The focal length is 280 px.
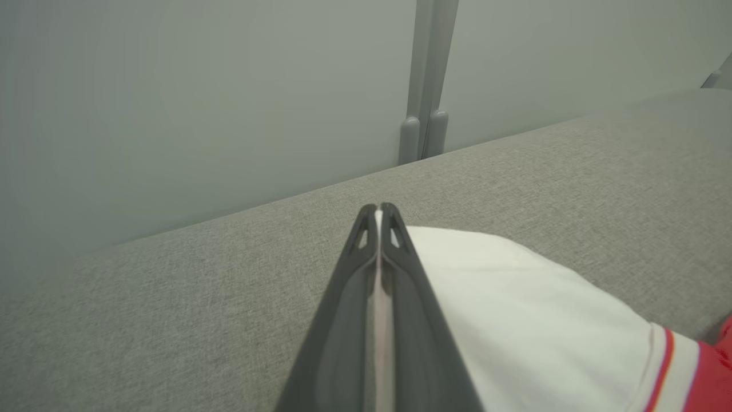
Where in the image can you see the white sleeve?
(526, 309)

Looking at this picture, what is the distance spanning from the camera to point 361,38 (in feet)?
1.294

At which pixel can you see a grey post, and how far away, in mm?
(422, 80), 472 mm

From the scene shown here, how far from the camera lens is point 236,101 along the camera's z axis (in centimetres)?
39.3

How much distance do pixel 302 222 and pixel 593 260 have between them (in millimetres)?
195

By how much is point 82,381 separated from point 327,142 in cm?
41.4

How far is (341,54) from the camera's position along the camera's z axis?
40.0 centimetres

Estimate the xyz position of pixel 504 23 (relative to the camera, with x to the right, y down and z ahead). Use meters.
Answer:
(0.230, -0.287, 0.450)

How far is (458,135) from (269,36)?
0.402m

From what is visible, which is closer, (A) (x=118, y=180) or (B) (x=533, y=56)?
(A) (x=118, y=180)

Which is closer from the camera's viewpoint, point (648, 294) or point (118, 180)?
point (648, 294)

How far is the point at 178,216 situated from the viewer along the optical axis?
0.441 meters

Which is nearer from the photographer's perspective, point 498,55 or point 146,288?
point 146,288

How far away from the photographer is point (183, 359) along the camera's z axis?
0.133 m

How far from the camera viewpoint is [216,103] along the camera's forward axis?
0.387 meters

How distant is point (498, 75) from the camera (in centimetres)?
51.8

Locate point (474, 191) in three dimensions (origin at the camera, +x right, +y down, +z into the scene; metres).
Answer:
(0.089, -0.005, 0.225)

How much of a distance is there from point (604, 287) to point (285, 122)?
423 millimetres

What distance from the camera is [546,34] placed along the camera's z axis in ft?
1.598
